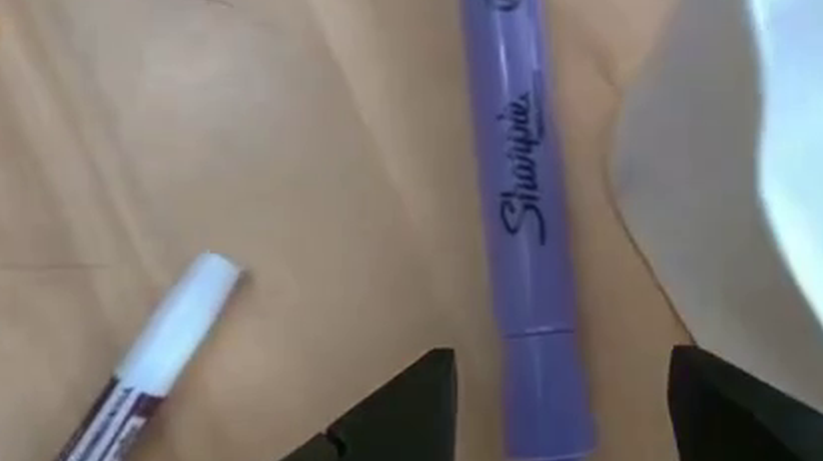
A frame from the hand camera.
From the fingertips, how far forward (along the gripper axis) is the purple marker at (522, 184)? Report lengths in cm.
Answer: About 2.9 cm
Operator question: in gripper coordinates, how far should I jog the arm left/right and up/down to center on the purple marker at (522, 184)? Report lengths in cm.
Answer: Left by 0.8 cm and up by 2.5 cm
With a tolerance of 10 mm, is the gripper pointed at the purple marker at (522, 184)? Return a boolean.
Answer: False
